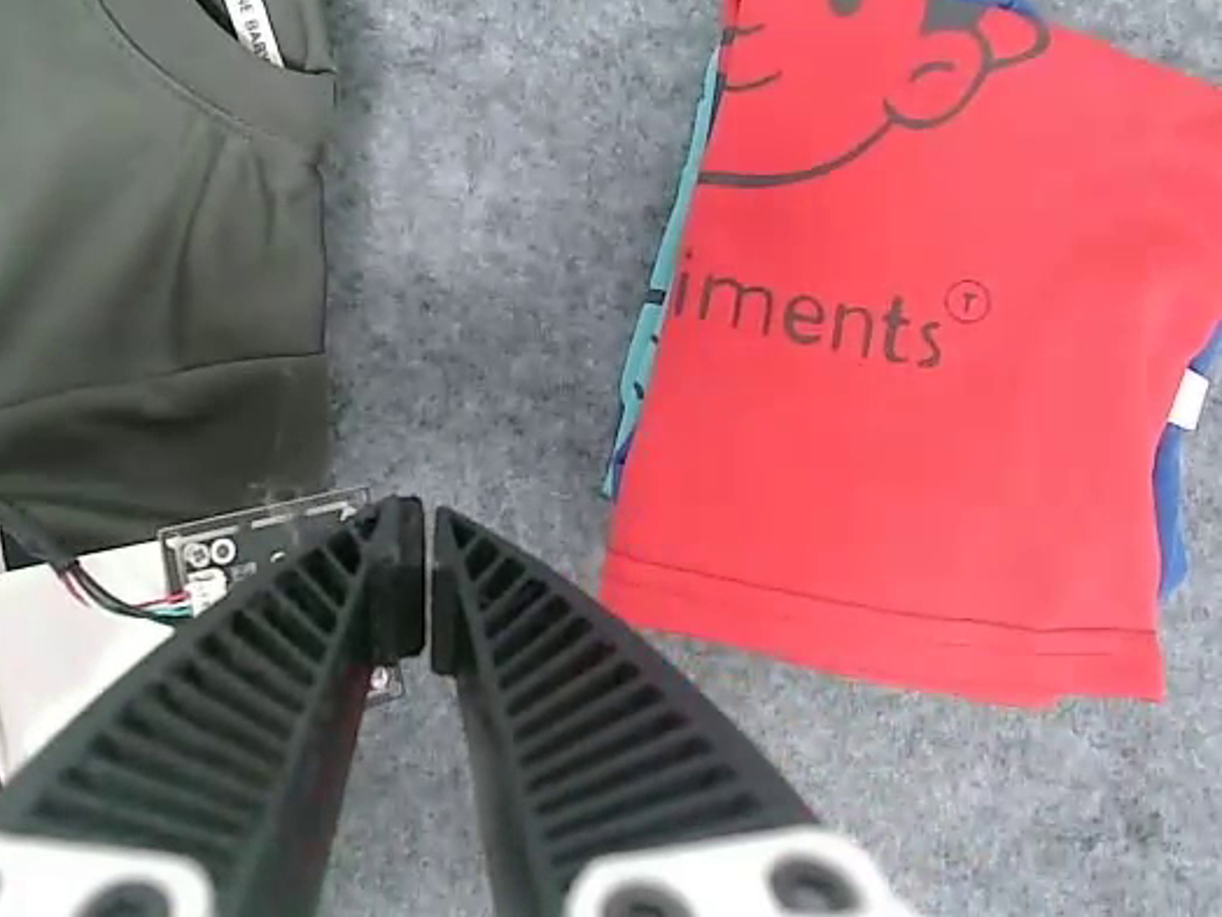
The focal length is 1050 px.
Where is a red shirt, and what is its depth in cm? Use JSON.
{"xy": [950, 285], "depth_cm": 27.3}
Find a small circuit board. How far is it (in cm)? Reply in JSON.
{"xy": [213, 554], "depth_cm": 17.4}
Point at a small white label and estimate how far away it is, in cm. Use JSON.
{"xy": [1188, 386], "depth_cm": 28.1}
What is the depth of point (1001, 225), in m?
0.272
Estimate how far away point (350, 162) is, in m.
0.299
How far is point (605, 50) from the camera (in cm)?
31.3
